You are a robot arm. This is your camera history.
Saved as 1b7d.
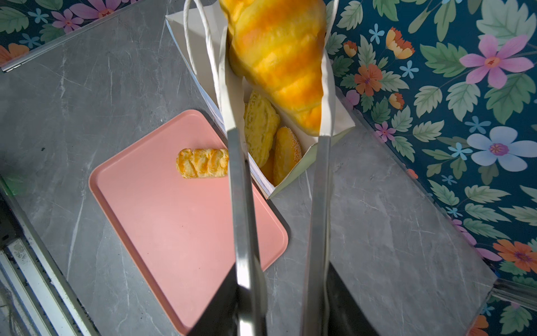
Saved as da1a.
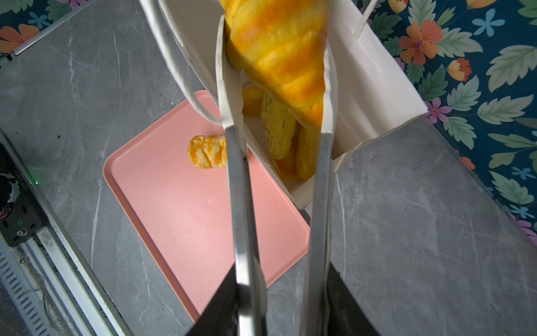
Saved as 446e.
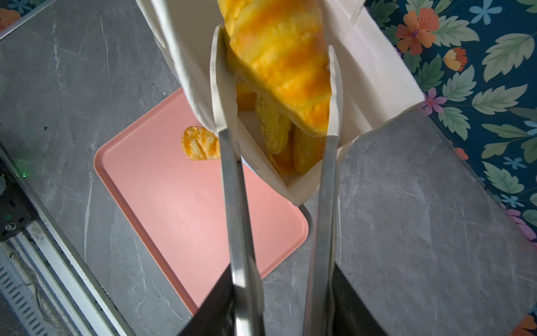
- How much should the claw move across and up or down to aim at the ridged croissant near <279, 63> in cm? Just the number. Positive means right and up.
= +0.0, +8.6
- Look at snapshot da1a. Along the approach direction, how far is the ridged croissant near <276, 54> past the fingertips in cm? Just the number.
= 5.7
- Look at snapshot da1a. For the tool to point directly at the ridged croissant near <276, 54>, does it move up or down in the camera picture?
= up
